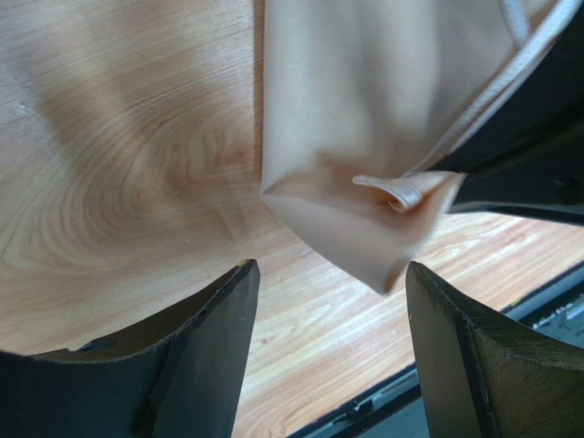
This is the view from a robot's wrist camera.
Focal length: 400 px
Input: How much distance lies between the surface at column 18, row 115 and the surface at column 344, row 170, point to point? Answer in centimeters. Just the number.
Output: 10.5
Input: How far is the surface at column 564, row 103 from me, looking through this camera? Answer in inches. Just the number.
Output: 3.5
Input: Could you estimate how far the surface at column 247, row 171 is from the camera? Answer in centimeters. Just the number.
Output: 14.8
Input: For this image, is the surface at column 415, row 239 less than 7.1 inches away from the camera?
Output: yep
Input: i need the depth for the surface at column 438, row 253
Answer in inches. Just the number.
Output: 8.1
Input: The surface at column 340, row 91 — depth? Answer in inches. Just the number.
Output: 5.7
